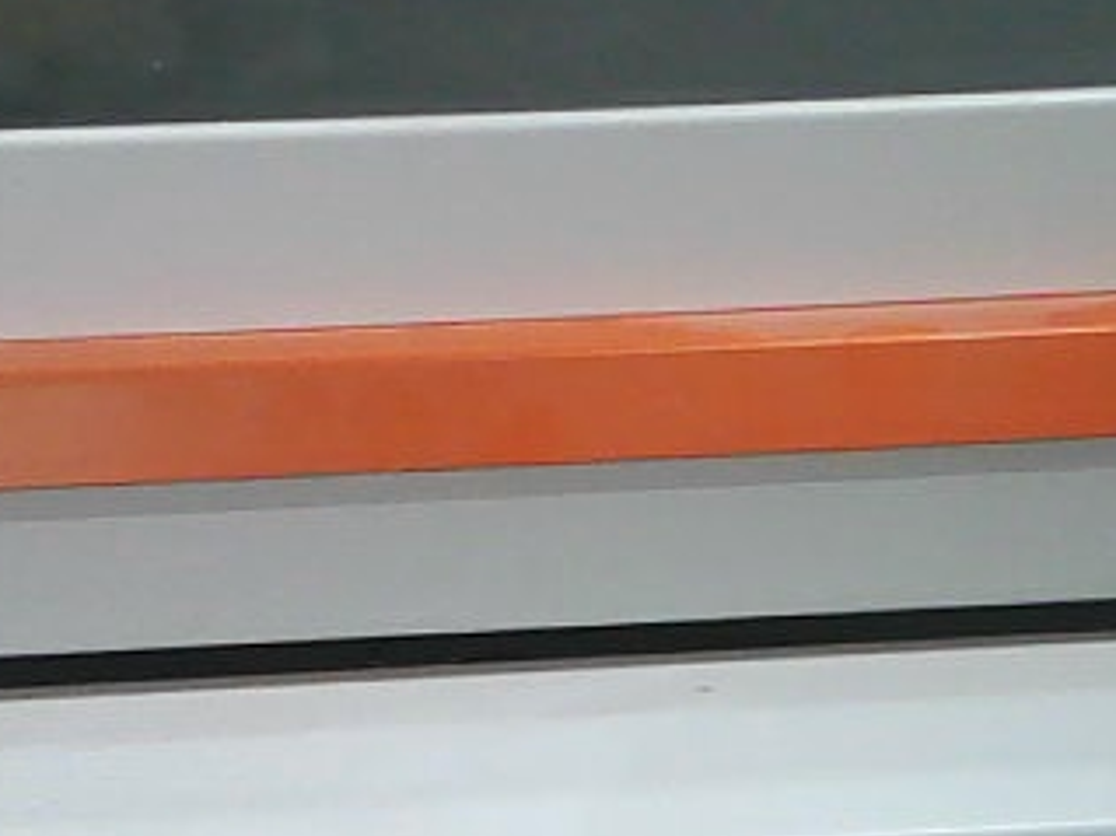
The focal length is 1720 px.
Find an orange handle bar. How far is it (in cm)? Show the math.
Location: (676, 390)
Opposite edges: (671, 315), (678, 454)
Span in pixels = √((678 − 671)² + (454 − 315)²) = 139 px
True span ≈ 2.6 cm
Depth = focal length × true span / span in pixels = 1720 × 2.6 / 139 = 32.2 cm
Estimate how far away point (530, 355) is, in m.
0.299
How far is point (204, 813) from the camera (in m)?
0.305
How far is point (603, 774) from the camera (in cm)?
30.7
